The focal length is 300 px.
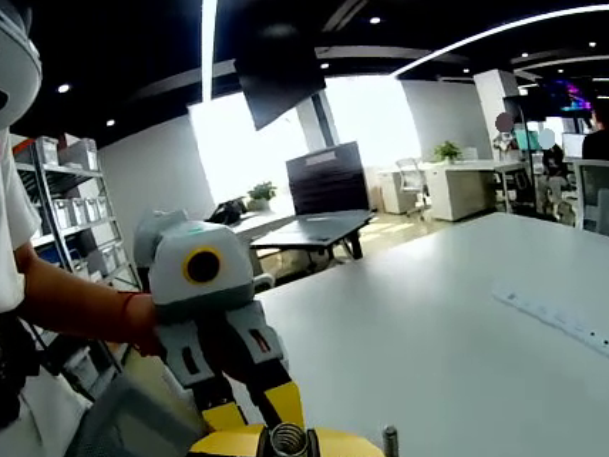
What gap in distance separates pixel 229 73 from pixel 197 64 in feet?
2.615

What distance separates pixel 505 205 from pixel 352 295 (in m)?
4.043

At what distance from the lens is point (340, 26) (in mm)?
3590

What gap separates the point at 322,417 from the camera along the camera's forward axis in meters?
0.335

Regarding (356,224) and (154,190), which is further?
(154,190)

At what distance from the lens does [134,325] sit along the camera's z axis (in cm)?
24.1

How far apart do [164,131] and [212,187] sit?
1136 mm

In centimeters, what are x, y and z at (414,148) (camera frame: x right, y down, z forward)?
(191.8, -144.3, 492.8)

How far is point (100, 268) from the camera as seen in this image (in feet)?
8.029

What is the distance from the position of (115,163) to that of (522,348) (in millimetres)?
4750

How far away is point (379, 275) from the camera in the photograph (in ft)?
2.468

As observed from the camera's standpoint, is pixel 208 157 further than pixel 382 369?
Yes

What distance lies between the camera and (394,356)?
428mm

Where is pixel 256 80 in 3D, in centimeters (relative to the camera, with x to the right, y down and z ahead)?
(-17.8, -61.2, 111.8)

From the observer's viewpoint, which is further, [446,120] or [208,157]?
[446,120]

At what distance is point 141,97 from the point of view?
3.330m

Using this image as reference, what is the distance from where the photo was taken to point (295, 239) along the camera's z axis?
92.1cm

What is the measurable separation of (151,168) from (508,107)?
4.974 meters

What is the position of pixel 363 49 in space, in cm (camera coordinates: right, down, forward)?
(93.0, -278.0, 398.1)

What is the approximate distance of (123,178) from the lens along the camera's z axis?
3794 mm

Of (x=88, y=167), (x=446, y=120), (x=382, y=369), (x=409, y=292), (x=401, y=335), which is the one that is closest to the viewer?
(x=382, y=369)

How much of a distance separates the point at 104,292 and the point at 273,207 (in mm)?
2990

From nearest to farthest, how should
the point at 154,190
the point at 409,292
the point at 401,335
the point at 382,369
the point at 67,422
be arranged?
1. the point at 67,422
2. the point at 382,369
3. the point at 401,335
4. the point at 409,292
5. the point at 154,190
